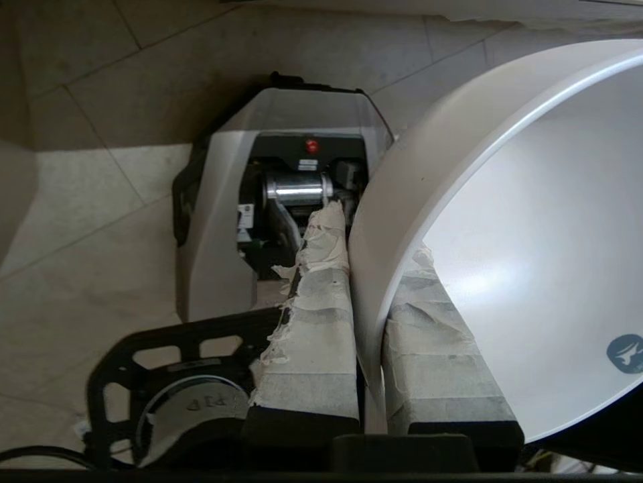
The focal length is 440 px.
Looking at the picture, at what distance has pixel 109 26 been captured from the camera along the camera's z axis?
3.123ft

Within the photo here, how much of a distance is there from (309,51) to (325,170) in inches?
12.74

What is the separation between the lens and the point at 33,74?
0.937 metres

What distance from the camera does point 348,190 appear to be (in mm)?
1128

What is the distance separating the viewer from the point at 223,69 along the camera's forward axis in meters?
1.075

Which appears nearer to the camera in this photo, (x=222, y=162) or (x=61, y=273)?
(x=222, y=162)

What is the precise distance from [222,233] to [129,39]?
18.90 inches

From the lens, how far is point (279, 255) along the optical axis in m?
1.082

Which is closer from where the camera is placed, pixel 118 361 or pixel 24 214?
pixel 118 361

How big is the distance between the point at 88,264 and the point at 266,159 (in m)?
0.553

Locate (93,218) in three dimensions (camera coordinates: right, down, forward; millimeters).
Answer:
(-577, -58, 1101)

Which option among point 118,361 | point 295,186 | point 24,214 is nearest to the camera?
point 118,361

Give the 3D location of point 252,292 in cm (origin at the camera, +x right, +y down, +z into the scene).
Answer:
(-16.8, 12.5, 107.2)

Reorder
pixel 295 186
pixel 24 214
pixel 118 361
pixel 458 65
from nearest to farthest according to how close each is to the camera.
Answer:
pixel 118 361
pixel 24 214
pixel 295 186
pixel 458 65

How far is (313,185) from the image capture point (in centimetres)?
107.0

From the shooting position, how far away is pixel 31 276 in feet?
3.601

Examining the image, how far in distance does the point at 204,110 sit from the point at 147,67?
0.157 metres

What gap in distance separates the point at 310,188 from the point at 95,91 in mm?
538

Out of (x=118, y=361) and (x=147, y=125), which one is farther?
(x=147, y=125)

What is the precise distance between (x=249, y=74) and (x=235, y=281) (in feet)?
1.704

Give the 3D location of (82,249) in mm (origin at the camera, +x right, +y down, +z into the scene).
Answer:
(-615, 22, 1120)

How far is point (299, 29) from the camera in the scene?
1.102 metres

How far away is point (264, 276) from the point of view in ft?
3.622
